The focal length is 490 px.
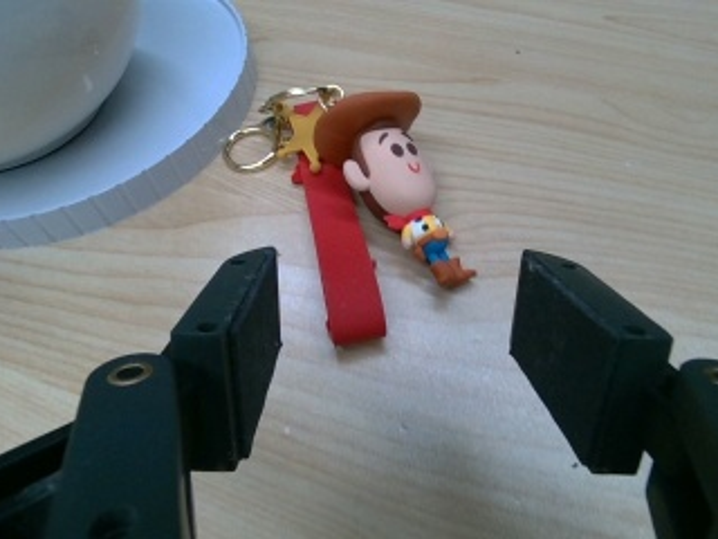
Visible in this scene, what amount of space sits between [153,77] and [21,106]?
71 mm

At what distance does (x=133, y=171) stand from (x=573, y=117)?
172 millimetres

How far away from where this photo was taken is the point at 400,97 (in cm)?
15.9

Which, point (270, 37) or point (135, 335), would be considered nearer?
point (135, 335)

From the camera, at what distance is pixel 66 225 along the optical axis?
0.567 ft

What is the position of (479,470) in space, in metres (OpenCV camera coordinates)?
(0.032, 0.054, 0.131)

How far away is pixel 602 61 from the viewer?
217mm

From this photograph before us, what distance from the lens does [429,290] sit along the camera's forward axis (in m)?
0.160

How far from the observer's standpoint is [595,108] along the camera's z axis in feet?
0.659

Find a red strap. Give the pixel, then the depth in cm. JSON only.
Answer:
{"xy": [346, 270], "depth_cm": 15.2}

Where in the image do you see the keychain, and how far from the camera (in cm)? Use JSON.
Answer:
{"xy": [378, 192], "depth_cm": 15.8}

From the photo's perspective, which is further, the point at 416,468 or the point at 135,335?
the point at 135,335

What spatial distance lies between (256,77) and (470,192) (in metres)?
0.112

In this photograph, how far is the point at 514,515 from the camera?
125 millimetres

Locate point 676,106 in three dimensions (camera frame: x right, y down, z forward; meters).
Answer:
(0.131, -0.067, 0.199)

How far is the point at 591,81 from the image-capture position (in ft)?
0.688

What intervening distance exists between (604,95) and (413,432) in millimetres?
163

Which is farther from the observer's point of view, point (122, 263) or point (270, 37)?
point (270, 37)

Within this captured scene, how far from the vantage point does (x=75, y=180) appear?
0.173 metres
